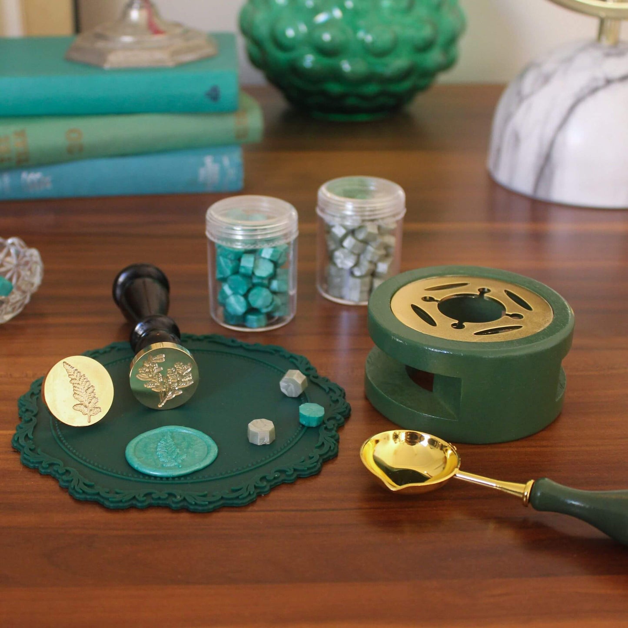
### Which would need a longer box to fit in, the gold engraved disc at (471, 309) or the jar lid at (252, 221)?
the gold engraved disc

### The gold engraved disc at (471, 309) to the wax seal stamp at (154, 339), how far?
12.3 cm

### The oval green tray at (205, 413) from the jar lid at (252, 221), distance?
9.2 cm

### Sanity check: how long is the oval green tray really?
12.1 cm

